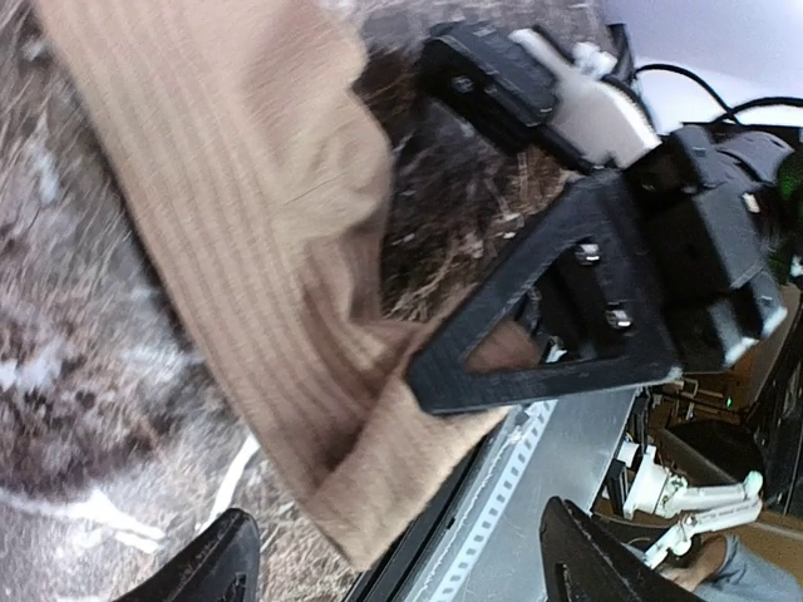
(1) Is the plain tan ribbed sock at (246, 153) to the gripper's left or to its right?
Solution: Left, as far as I can tell.
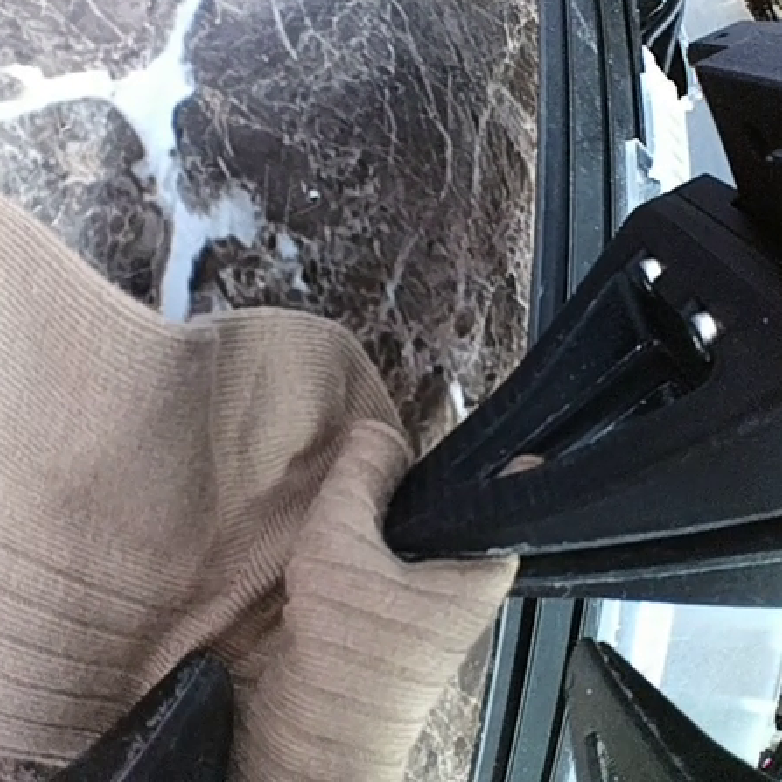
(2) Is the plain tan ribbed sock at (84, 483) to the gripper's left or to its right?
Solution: Left, as far as I can tell.
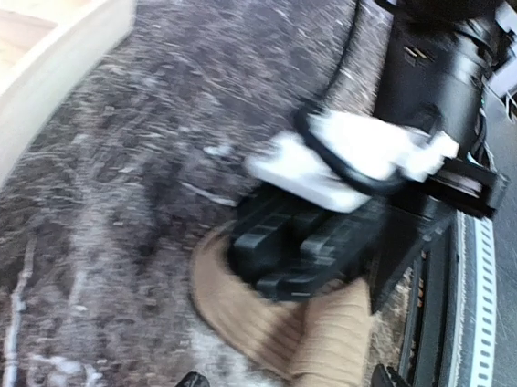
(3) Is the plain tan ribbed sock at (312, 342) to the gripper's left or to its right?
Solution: Right, as far as I can tell.
